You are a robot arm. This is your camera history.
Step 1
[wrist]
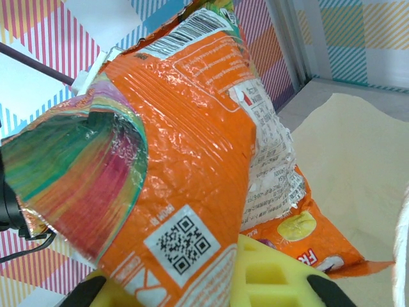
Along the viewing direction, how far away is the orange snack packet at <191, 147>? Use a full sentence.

The range from the camera to the orange snack packet at <191, 147> is 59 millimeters.

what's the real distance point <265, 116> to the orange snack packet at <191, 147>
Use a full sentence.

The 3D distance between point <265, 116> and the orange snack packet at <191, 147> comes to 32 millimeters.

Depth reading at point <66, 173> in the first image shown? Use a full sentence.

The distance from the camera to point <66, 173> in the first image shown is 58 millimeters.

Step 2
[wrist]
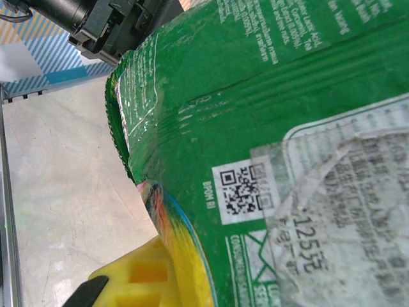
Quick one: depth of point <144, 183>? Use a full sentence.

The range from the camera to point <144, 183> is 72 millimeters.

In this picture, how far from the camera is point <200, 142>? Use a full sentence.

Point <200, 142> has a depth from the camera of 60 millimeters.

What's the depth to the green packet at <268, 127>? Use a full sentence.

The green packet at <268, 127> sits 55 millimeters from the camera.

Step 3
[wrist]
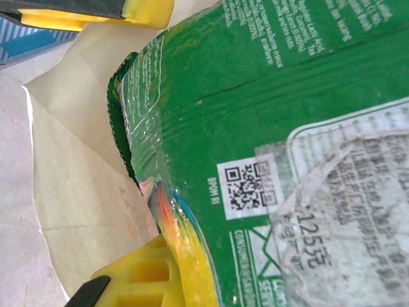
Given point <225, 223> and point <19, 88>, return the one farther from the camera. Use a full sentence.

When point <225, 223> and point <19, 88> are compared by camera distance, the farther is point <19, 88>.

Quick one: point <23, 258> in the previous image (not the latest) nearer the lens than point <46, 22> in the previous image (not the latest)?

yes

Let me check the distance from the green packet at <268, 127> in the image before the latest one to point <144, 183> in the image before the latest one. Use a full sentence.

The distance separating the green packet at <268, 127> in the image before the latest one and point <144, 183> in the image before the latest one is roughly 38 millimeters.

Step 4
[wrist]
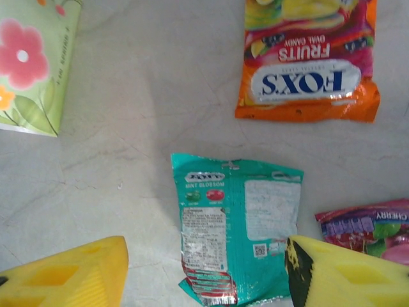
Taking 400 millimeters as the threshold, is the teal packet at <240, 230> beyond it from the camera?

no

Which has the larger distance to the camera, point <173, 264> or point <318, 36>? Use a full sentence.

Between point <318, 36> and point <173, 264>, the one that lies farther from the camera is point <173, 264>.

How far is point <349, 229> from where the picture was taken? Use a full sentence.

The scene depth at point <349, 229> is 227 millimeters.

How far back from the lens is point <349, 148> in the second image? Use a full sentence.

The distance between the lens and point <349, 148> in the second image is 48 millimeters.

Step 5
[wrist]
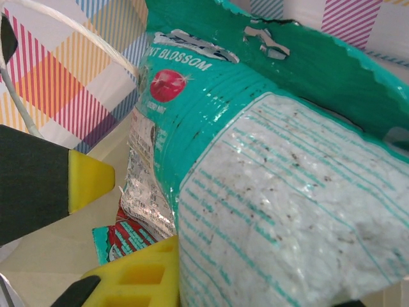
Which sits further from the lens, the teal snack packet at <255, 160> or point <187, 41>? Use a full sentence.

Between the teal snack packet at <255, 160> and point <187, 41>, the one that lies farther from the camera is point <187, 41>.

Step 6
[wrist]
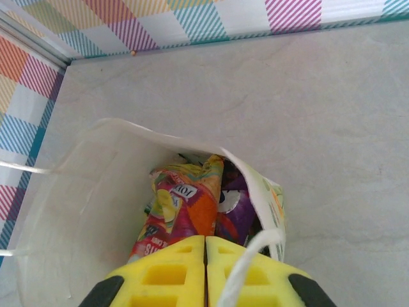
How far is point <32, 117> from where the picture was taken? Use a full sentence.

Relative to the camera, point <32, 117> sits at a depth of 693 millimeters.

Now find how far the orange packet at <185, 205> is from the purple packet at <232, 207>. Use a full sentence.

The orange packet at <185, 205> lies at a distance from the purple packet at <232, 207> of about 40 millimeters.

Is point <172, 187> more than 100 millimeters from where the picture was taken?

yes

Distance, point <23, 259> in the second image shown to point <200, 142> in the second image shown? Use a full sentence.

A straight line from point <23, 259> in the second image shown to point <200, 142> in the second image shown would be 448 millimeters long.

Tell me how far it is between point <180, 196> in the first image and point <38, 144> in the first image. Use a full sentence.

As the crow flies, point <180, 196> in the first image to point <38, 144> in the first image is 39 millimeters.

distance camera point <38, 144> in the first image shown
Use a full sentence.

Judging by eye, point <38, 144> in the first image shown is 62 millimeters from the camera.

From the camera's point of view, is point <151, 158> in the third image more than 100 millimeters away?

no

